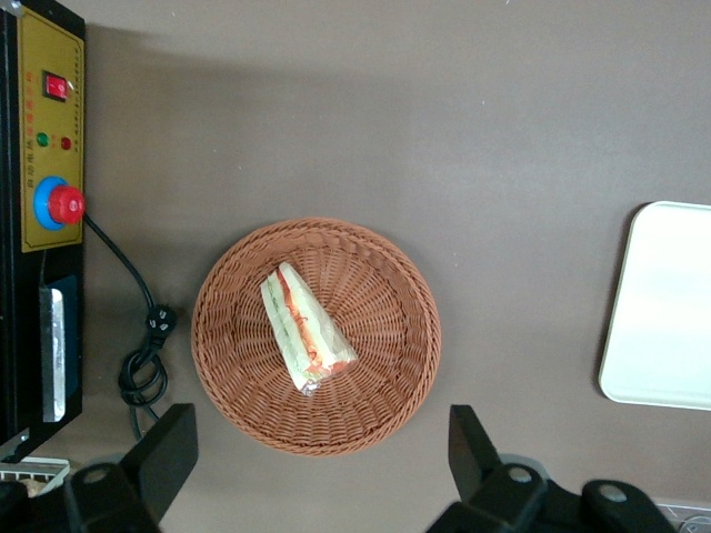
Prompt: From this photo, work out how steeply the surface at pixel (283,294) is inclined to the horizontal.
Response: 49 degrees

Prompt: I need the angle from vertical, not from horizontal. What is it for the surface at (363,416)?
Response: 50 degrees

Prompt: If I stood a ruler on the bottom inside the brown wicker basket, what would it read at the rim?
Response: 0.04 m

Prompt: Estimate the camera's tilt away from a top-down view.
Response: 9 degrees

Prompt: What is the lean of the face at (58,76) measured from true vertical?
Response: 5 degrees

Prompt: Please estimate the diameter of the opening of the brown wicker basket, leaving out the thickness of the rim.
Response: 0.28 m

